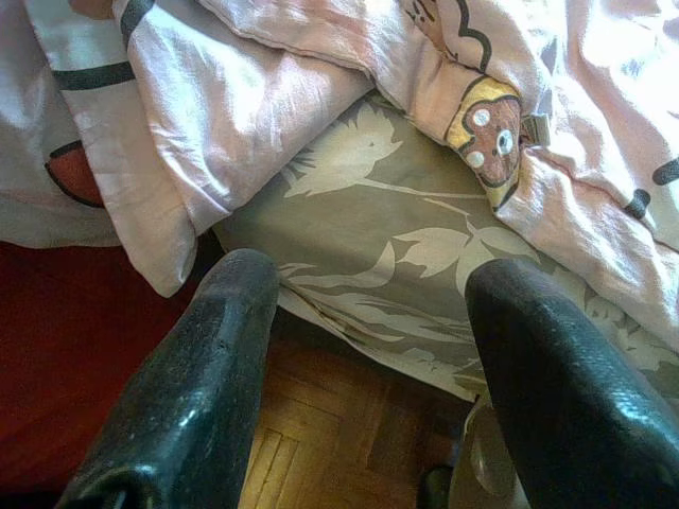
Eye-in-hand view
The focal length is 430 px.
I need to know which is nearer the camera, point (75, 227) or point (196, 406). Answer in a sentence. That would be point (196, 406).
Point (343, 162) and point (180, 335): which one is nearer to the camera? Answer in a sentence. Point (180, 335) is closer to the camera.
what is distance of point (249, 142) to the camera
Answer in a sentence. The camera is 25.5 centimetres from point (249, 142).
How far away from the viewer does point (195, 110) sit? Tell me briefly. About 24.6 centimetres from the camera.
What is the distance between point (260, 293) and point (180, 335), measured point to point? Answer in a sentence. I get 2.1 centimetres.
